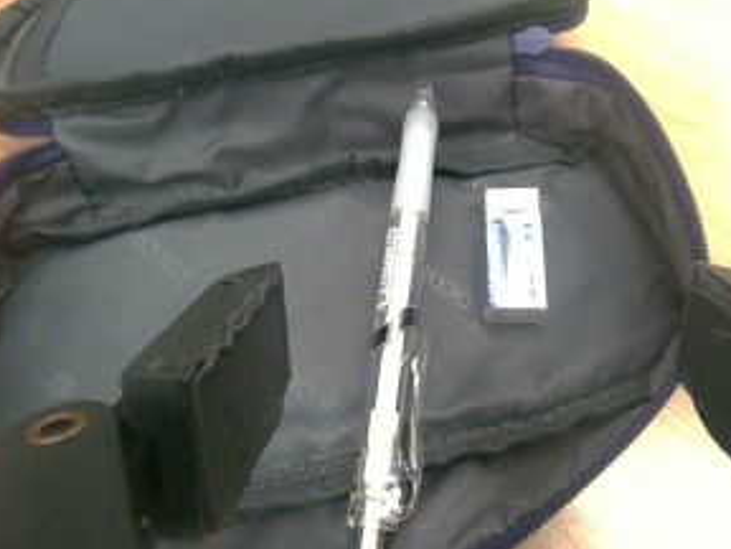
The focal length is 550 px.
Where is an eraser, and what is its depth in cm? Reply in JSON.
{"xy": [516, 301], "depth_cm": 15.7}
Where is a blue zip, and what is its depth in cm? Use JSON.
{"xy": [41, 156], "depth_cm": 17.3}
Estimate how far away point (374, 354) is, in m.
0.147
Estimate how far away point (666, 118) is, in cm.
21.4
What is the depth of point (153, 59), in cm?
18.3
